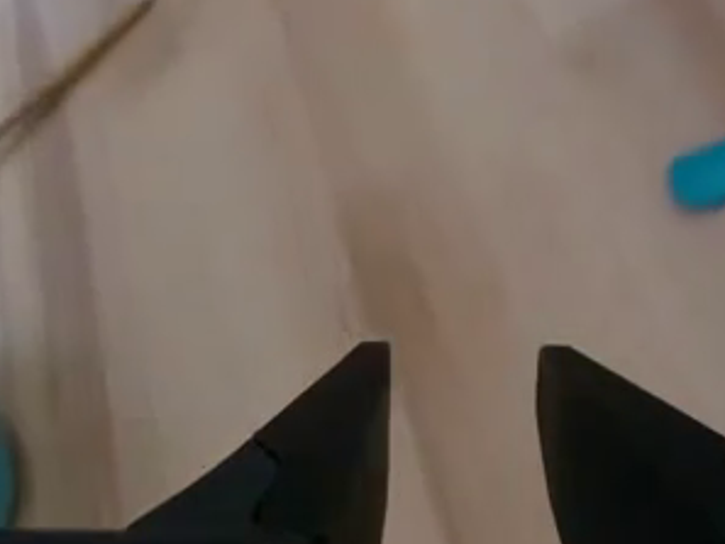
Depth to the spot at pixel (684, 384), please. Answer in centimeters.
Close to 21.2 cm.
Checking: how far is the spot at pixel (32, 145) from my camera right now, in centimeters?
Roughly 37.3 cm.
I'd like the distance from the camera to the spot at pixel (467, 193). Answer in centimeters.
26.1 cm, roughly.
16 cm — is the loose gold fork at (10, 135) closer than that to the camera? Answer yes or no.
No
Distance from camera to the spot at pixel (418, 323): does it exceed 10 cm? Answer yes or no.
Yes
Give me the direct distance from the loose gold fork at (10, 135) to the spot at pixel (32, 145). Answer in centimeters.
My estimate is 1.9 cm.
